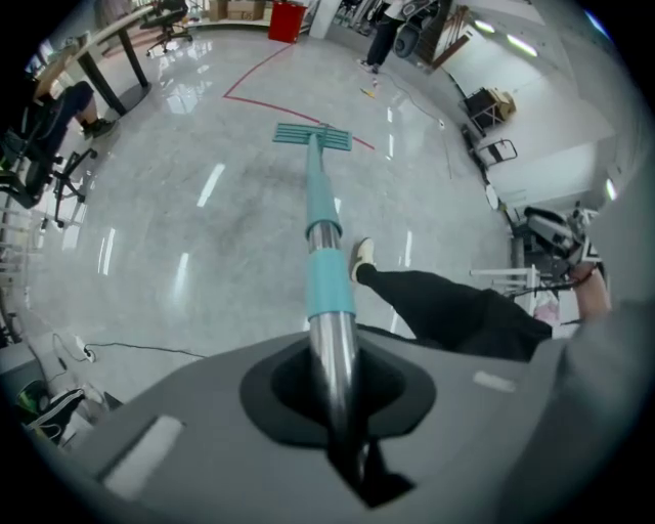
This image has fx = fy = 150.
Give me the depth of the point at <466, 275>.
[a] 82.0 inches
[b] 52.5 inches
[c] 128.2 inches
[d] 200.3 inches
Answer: [b]
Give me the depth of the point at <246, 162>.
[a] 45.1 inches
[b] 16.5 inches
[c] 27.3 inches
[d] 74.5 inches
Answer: [c]
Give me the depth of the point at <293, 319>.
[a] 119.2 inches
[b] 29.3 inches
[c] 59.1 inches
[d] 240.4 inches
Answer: [b]
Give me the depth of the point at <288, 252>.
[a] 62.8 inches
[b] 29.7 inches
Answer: [b]
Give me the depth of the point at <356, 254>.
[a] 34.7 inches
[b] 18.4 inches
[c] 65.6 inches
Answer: [a]
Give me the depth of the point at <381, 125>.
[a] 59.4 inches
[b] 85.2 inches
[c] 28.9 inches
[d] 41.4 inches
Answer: [d]
